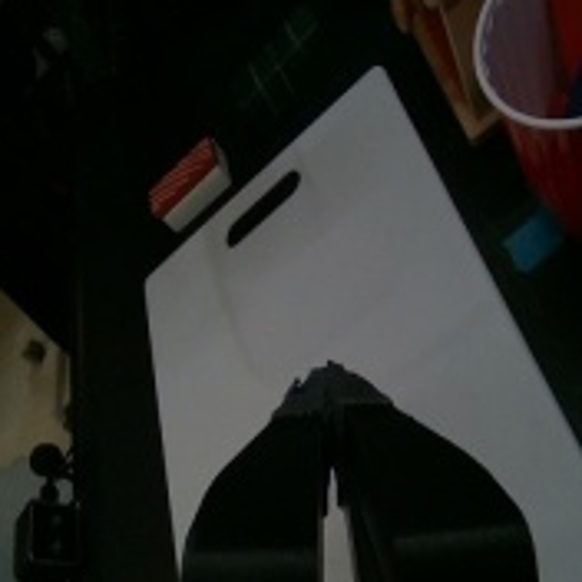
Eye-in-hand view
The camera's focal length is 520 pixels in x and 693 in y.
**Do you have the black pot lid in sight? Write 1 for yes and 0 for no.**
0

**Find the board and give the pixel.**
<375, 305>

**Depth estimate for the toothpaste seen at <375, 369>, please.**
Not visible

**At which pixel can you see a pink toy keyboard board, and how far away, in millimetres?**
Not in this picture

